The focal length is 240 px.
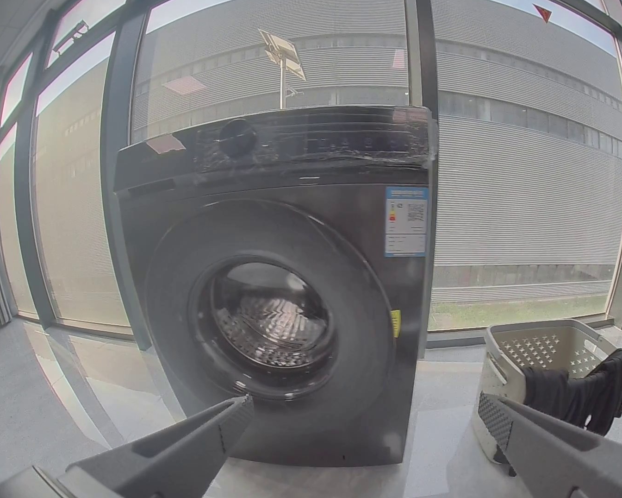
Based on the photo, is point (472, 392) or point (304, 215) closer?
point (304, 215)

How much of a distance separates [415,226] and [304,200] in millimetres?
174

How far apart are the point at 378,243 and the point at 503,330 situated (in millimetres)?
519

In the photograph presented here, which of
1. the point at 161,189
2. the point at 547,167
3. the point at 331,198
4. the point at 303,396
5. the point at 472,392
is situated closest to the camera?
the point at 331,198

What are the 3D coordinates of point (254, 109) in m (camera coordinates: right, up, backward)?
(-0.264, 0.609, -0.999)

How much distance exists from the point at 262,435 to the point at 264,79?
128.5 centimetres

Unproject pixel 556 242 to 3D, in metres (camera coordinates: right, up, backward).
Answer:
(1.239, 0.073, -0.842)

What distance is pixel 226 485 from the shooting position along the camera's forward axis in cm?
47.2

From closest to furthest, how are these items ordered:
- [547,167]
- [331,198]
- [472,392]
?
[331,198] → [472,392] → [547,167]

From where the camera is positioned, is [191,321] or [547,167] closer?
[191,321]

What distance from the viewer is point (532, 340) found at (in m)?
0.50

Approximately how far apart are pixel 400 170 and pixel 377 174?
0.03 meters

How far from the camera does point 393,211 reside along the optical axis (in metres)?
0.35

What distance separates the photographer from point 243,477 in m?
0.50

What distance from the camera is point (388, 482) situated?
43.0cm

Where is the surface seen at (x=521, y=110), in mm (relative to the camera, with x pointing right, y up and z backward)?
(918, 689, -767)

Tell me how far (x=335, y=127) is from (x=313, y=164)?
6.5cm

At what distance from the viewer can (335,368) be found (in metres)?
0.43

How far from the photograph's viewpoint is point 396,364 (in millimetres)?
400

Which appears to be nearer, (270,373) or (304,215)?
(304,215)

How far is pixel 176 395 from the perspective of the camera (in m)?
0.52

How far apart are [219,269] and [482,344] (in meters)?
1.20

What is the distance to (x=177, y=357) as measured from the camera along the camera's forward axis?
1.523ft
